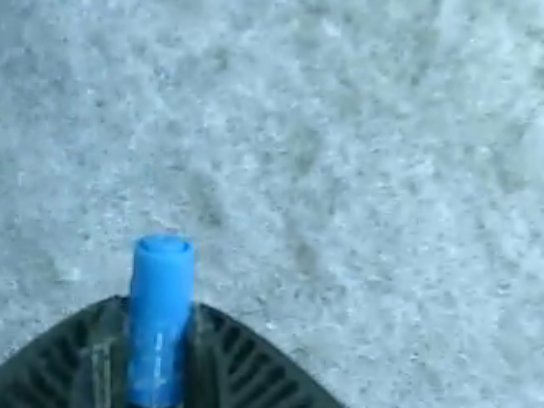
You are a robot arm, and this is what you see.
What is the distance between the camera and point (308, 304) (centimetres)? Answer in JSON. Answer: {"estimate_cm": 19.7}
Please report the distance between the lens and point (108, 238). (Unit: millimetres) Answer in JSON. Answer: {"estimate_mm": 187}
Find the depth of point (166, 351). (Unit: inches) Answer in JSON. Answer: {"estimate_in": 4.6}
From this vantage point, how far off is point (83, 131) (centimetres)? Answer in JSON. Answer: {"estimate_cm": 18.3}
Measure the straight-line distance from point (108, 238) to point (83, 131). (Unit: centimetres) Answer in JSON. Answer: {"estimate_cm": 2.8}
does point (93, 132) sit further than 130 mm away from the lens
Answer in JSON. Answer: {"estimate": true}
